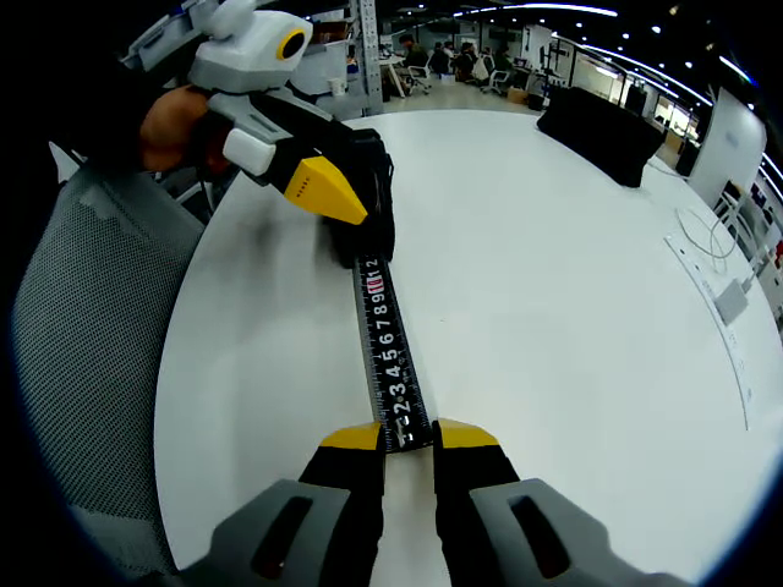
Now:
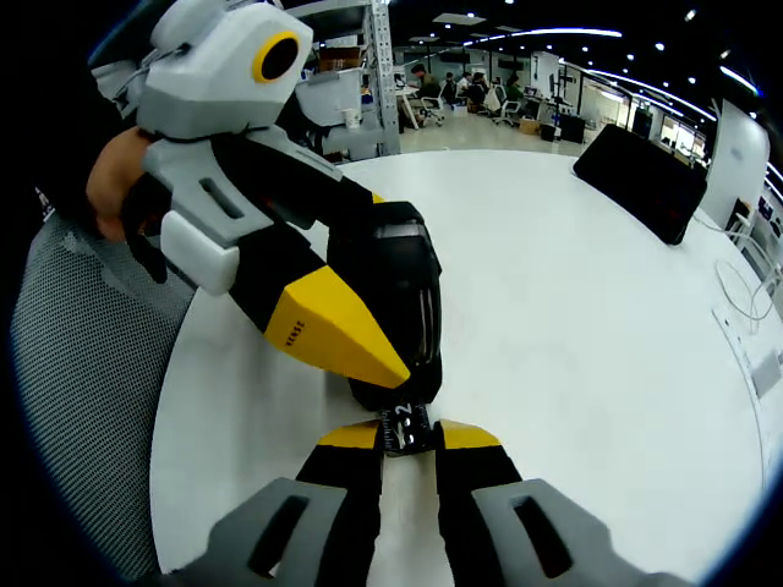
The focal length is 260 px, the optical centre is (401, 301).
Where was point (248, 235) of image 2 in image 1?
[281, 140]
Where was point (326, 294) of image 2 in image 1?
[323, 165]
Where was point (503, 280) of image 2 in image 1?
[457, 195]
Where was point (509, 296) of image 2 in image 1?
[461, 204]
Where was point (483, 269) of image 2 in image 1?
[442, 188]
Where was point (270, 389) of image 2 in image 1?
[277, 270]
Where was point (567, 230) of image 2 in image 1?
[519, 167]
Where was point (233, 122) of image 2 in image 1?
[263, 84]
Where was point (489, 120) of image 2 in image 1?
[477, 89]
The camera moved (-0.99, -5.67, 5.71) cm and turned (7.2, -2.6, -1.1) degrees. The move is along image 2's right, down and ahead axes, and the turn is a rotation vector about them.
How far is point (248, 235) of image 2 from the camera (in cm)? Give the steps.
In image 1: (281, 140)
Lens distortion: too large to triangulate
Depth by eye ≈ 6.9 cm
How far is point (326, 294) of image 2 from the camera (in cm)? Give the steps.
In image 1: (323, 165)
Lens distortion: too large to triangulate
Depth by eye ≈ 7.7 cm
